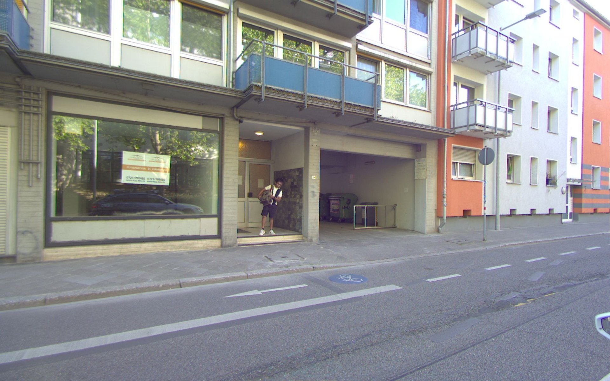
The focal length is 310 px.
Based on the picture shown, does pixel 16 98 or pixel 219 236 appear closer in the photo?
pixel 16 98

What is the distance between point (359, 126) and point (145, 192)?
15.3 m

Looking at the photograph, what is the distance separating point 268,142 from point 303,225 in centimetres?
370

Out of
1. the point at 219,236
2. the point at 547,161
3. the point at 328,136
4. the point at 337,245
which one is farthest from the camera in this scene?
the point at 547,161

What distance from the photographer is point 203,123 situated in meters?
7.99

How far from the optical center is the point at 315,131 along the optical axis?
9.58 m

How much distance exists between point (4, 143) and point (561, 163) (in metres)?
23.3

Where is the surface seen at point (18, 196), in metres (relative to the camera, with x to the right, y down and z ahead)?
(-5.64, 0.06, 6.11)

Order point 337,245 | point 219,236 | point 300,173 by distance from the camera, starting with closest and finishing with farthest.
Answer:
point 219,236 < point 337,245 < point 300,173

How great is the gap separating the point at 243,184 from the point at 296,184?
219cm

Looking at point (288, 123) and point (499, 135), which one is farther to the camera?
point (499, 135)

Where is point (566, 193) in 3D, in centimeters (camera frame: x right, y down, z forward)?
(1575, 2, 1903)

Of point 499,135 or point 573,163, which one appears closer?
point 499,135

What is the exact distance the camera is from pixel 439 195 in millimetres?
12288

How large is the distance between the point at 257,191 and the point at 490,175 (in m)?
10.8

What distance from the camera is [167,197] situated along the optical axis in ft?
60.4

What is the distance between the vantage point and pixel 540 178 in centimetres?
1640

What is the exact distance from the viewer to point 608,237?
39.0 feet

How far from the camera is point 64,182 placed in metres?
10.7

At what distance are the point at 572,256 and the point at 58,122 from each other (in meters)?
13.3

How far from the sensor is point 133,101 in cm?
718

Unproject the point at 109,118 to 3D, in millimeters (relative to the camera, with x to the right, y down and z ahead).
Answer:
(-4423, -1584, 6987)

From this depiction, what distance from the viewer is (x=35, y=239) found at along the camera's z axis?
247 inches
